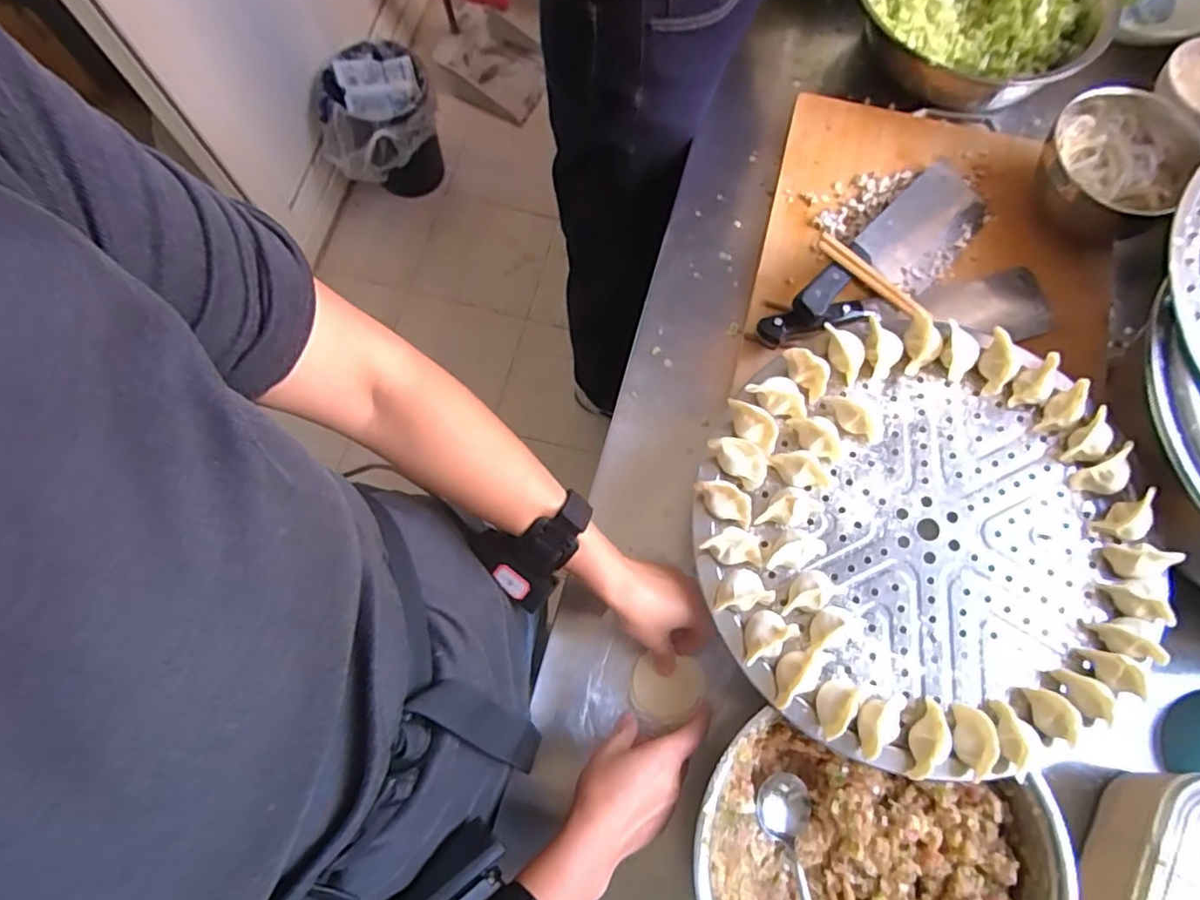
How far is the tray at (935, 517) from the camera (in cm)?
46.9
